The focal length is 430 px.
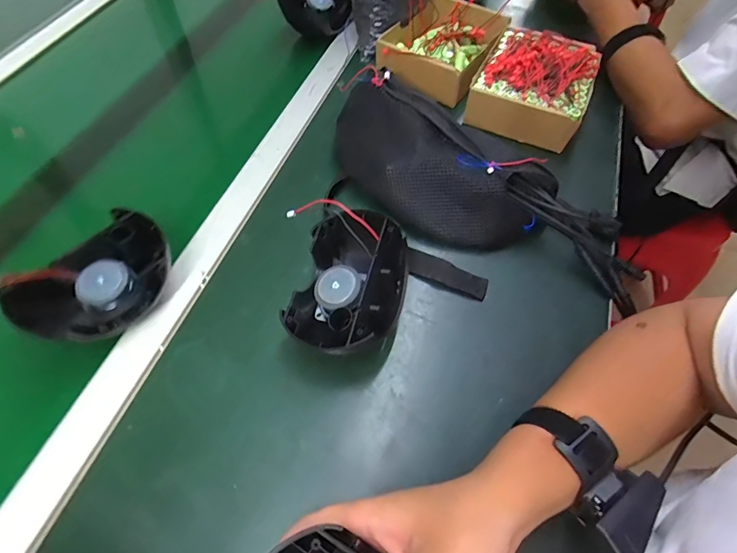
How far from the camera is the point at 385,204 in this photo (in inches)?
18.56

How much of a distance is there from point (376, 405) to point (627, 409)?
0.685ft

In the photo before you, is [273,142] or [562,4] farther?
[562,4]

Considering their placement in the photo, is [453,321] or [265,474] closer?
[265,474]

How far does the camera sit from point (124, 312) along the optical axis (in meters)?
0.377

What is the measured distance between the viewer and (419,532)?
0.252 metres

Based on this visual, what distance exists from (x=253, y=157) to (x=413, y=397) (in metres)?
0.350

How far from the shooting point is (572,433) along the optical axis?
29.4cm

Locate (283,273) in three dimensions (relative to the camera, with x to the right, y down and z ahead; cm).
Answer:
(-9.1, -0.3, 45.4)

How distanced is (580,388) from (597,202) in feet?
0.985

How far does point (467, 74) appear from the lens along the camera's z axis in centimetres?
52.7

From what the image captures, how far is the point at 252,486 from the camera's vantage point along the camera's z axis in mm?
342

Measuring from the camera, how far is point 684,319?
0.333 metres

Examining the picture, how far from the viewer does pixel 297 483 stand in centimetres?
34.3

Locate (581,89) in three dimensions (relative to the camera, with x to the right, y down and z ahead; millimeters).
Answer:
(259, -228, 518)

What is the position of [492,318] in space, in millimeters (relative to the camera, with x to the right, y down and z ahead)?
(125, 42, 429)

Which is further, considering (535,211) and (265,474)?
(535,211)

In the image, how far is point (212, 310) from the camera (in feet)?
1.414

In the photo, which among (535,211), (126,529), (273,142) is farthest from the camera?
(273,142)

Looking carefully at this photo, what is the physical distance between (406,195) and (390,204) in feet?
0.069

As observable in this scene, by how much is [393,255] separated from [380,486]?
195 mm

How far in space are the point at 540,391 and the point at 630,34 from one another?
487mm

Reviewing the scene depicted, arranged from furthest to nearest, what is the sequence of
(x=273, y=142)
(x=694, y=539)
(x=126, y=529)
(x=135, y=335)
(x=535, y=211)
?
1. (x=273, y=142)
2. (x=535, y=211)
3. (x=135, y=335)
4. (x=126, y=529)
5. (x=694, y=539)
